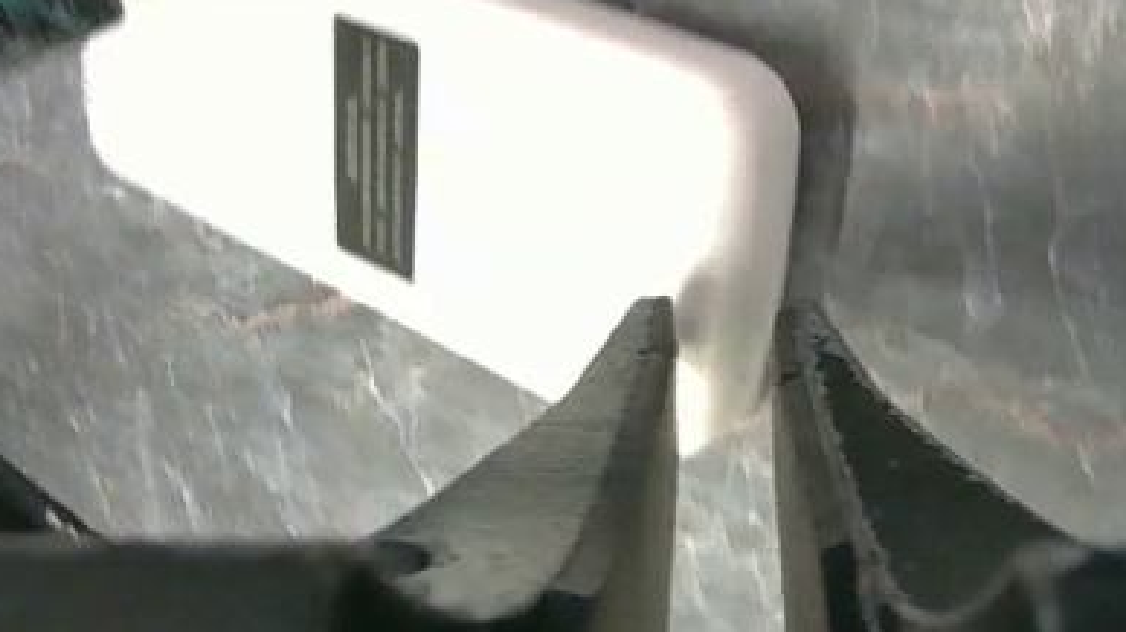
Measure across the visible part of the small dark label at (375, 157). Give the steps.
Real size ≈ 3.4 cm
Opposite edges: (375, 30), (375, 262)
Size in the image = 262 - 30 = 232 px
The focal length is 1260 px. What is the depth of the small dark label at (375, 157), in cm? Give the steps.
Distance from the camera = focal length * real size / size in the image = 1260 * 3.4 / 232 = 18.5 cm
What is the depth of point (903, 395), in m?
0.160
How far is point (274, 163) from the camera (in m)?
0.190
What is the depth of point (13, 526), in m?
0.315
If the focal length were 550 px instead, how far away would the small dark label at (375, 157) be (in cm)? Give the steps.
Distance from the camera = focal length * real size / size in the image = 550 * 3.4 / 232 = 8.1 cm
